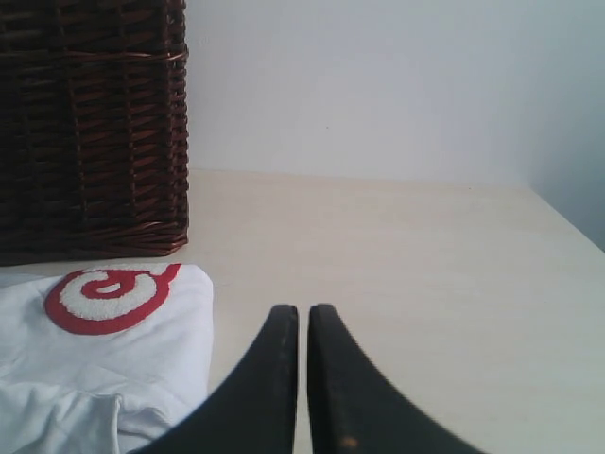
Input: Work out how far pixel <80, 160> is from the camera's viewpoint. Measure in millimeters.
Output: That's 420 mm.
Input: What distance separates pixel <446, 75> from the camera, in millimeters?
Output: About 670 mm from the camera.
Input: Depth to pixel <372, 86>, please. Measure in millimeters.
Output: About 679 mm from the camera.
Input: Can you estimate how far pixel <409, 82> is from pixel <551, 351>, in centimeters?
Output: 40.7 cm or so.
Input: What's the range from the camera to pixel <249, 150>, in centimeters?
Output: Approximately 72.6 cm.
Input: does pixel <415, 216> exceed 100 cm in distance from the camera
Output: nope
